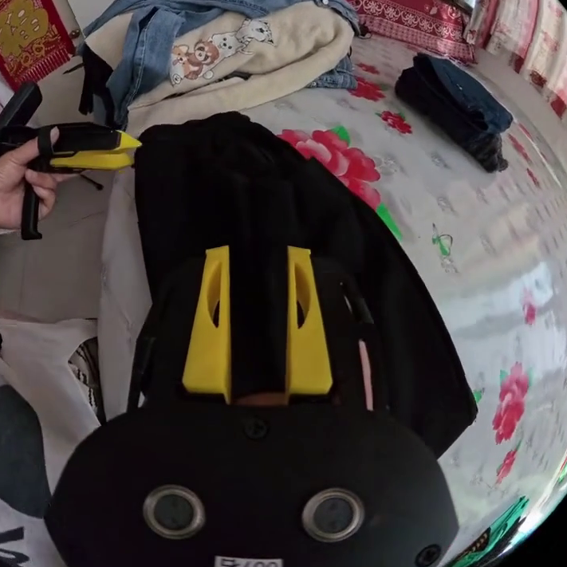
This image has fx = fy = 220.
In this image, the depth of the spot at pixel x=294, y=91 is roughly 0.386 meters.
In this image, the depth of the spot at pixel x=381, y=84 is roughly 0.460 meters.
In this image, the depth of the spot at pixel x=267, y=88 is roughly 0.351 meters.
